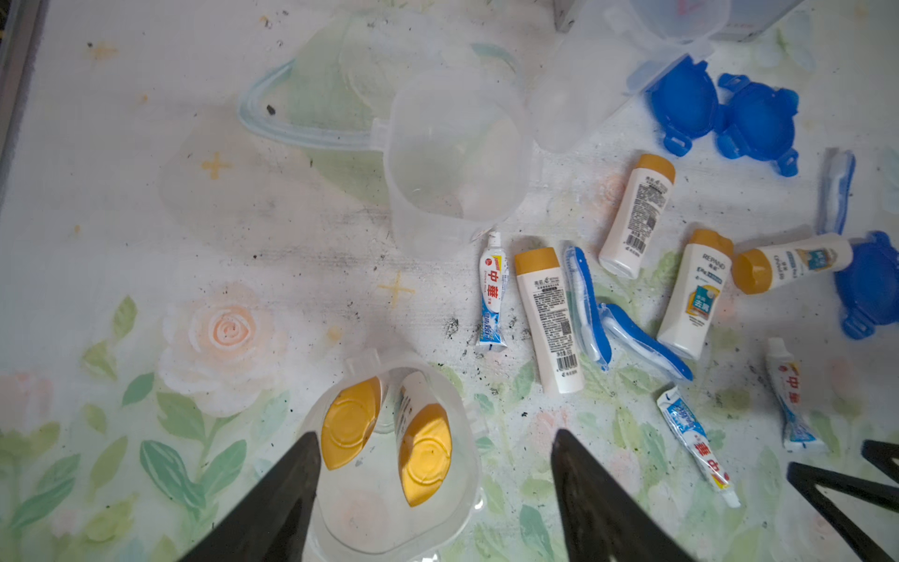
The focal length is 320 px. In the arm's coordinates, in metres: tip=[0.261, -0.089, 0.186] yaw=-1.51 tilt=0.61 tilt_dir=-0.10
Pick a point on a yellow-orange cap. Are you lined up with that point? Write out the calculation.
Yellow-orange cap: pixel (535, 260)
Going straight down, the gripper lands at: (417, 367)
Offset right in the image ≈ 0.104 m
Offset up in the image ≈ 0.084 m
Image right, in the arm's axes = (cos(yaw), sin(yaw)) = (cos(-1.51), sin(-1.51)) = (0.061, -0.998)
Image up, in the arm's axes = (-sin(yaw), cos(yaw)) = (0.998, 0.061)
Move = offset right * image right + offset up * image up = 0.104 * (0.061, -0.998) + 0.084 * (0.998, 0.061) = (0.090, -0.099) m
Goal = tip + move = (0.261, -0.089) + (0.090, -0.099) = (0.351, -0.188) m
Distance to move = sqrt(0.090^2 + (-0.099)^2) = 0.134 m
Lined up (within 0.02 m)? 0.134 >= 0.02, so no
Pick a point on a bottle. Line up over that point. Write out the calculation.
Bottle: pixel (651, 184)
Going straight down, the gripper lands at: (417, 367)
Offset right in the image ≈ 0.226 m
Offset up in the image ≈ 0.156 m
Image right, in the arm's axes = (cos(yaw), sin(yaw)) = (cos(-1.51), sin(-1.51)) = (0.061, -0.998)
Image up, in the arm's axes = (-sin(yaw), cos(yaw)) = (0.998, 0.061)
Move = offset right * image right + offset up * image up = 0.226 * (0.061, -0.998) + 0.156 * (0.998, 0.061) = (0.169, -0.216) m
Goal = tip + move = (0.261, -0.089) + (0.169, -0.216) = (0.430, -0.305) m
Distance to move = sqrt(0.169^2 + (-0.216)^2) = 0.274 m
Already lined up (within 0.02 m)? 0.274 >= 0.02, so no
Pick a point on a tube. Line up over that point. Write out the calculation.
Tube: pixel (679, 416)
Going straight down, the gripper lands at: (417, 367)
Offset right in the image ≈ 0.244 m
Offset up in the image ≈ -0.050 m
Image right, in the arm's axes = (cos(yaw), sin(yaw)) = (cos(-1.51), sin(-1.51)) = (0.061, -0.998)
Image up, in the arm's axes = (-sin(yaw), cos(yaw)) = (0.998, 0.061)
Move = offset right * image right + offset up * image up = 0.244 * (0.061, -0.998) + (-0.050) * (0.998, 0.061) = (-0.035, -0.247) m
Goal = tip + move = (0.261, -0.089) + (-0.035, -0.247) = (0.226, -0.336) m
Distance to move = sqrt((-0.035)^2 + (-0.247)^2) = 0.249 m
Already lined up (within 0.02 m)? 0.249 >= 0.02, so no
